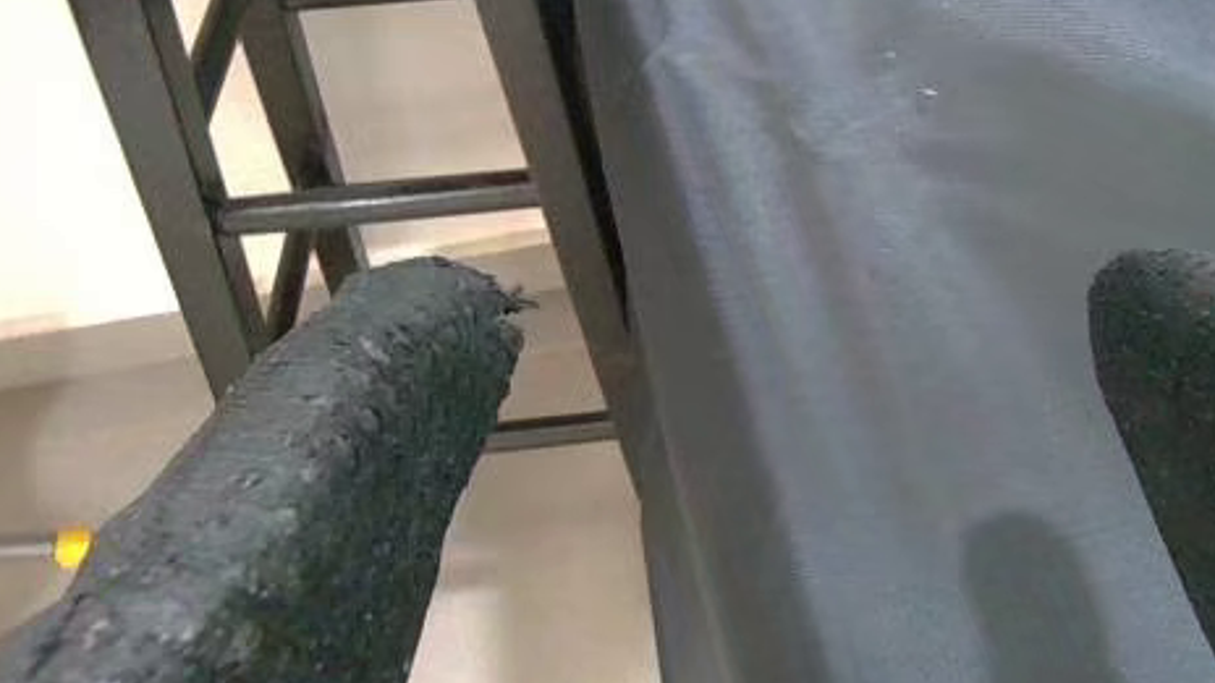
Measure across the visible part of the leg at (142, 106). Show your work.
Actual size ≈ 4.1 cm
Edges: (112, 117), (193, 88)
Size in pixels = √((193 − 112)² + (117 − 88)²) = 86 px
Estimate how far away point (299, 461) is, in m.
0.067
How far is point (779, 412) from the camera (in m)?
0.141
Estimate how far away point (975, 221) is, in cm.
16.1
